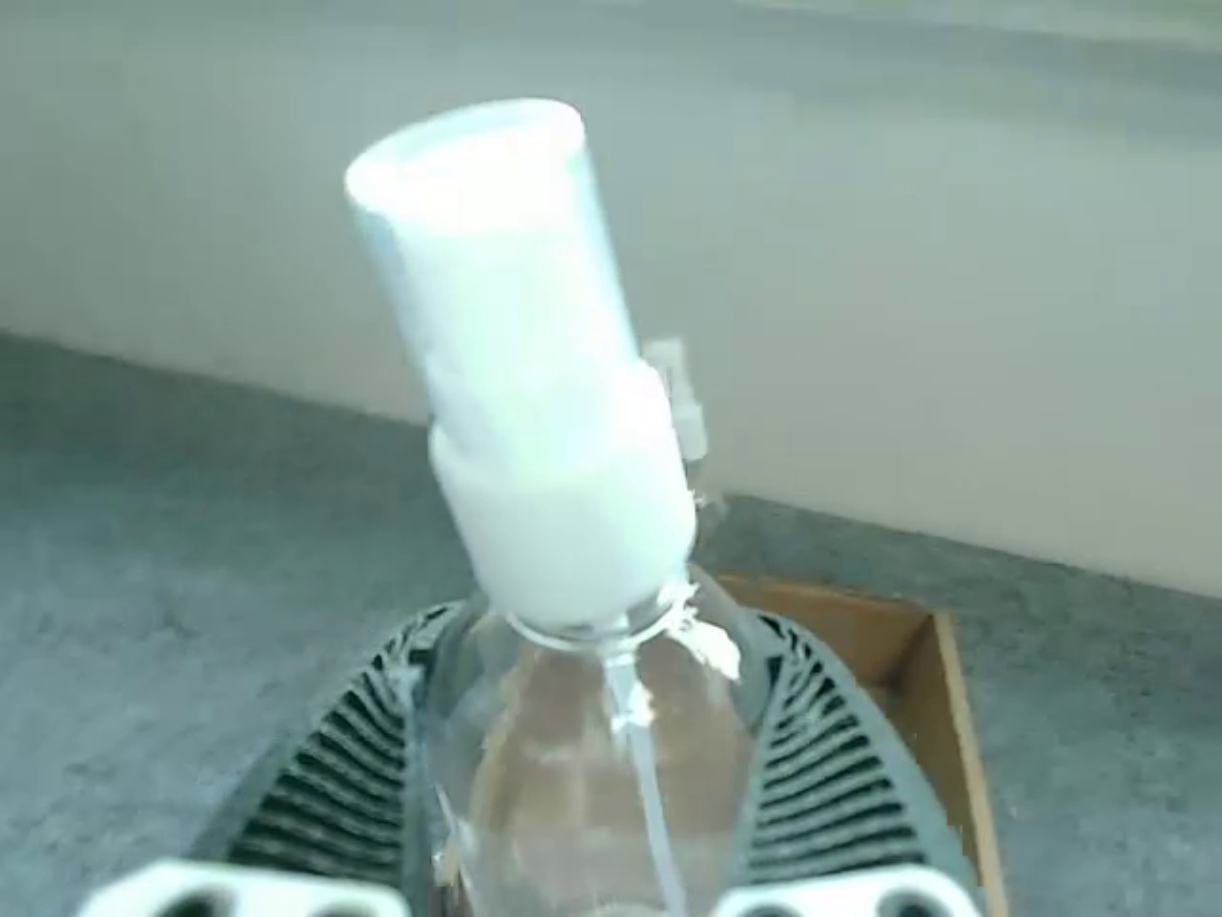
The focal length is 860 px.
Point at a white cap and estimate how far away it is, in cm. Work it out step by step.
Location: (558, 467)
Opposite edges: (430, 397), (630, 334)
Span in pixels = √((630 - 430)² + (397 - 334)²) = 210 px
Real span ≈ 1.9 cm
Distance from the camera = focal length · real span / span in pixels = 860 · 1.9 / 210 = 7.8 cm
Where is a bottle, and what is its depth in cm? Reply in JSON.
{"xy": [600, 688], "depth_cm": 9.6}
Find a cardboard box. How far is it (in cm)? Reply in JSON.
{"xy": [898, 644], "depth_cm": 34.8}
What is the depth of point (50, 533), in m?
0.412
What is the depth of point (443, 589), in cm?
39.5
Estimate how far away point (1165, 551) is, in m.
0.432
